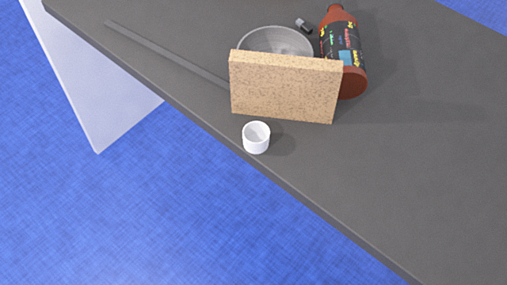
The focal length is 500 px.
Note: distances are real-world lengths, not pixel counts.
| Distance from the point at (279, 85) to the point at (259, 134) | 9.4 cm |
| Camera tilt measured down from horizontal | 56 deg |
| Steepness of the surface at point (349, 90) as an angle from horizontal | 90 deg |
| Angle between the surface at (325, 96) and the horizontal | 90 deg |
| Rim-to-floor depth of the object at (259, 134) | 3.0 cm |
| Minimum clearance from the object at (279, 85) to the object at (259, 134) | 3.3 cm |
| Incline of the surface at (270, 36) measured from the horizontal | 69 deg |
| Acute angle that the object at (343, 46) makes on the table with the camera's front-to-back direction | 0 deg |
